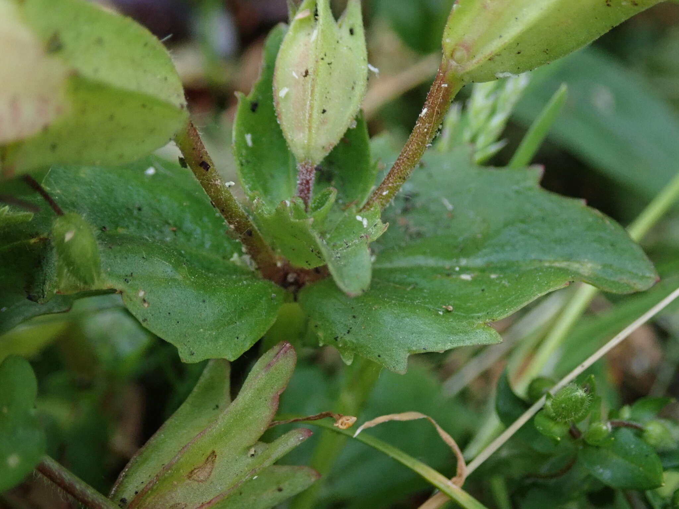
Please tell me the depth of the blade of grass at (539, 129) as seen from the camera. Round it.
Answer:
Close to 4 in.
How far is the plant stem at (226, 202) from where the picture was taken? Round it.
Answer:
Somewhere near 3 in.
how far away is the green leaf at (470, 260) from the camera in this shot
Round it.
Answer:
3 in from the camera.
